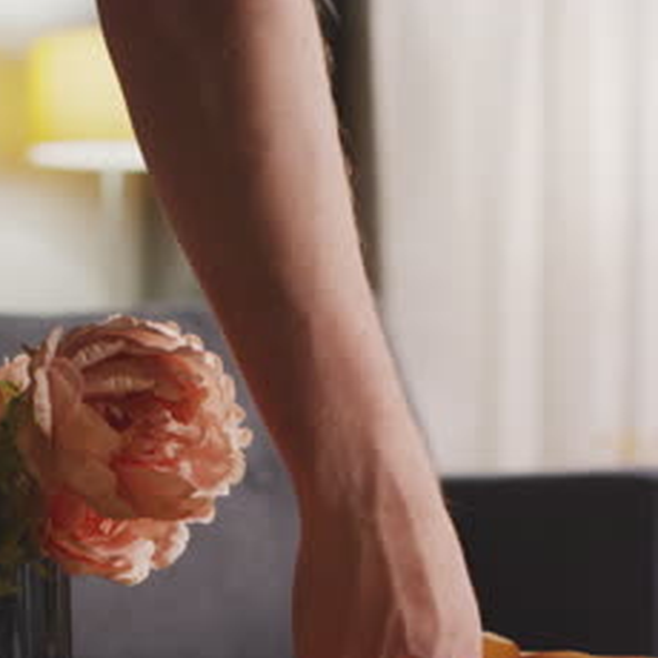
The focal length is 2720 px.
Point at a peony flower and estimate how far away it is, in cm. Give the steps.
Position in the image: (133, 421)
Endpoints: (32, 376), (241, 470)
Size in pixels = √((241 - 32)² + (470 - 376)²) = 229 px
Real size ≈ 10.0 cm
Distance = focal length · real size / size in pixels = 2720 · 10.0 / 229 = 118.8 cm
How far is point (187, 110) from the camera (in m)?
1.26
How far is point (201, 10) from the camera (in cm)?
126.3
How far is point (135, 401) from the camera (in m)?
1.19
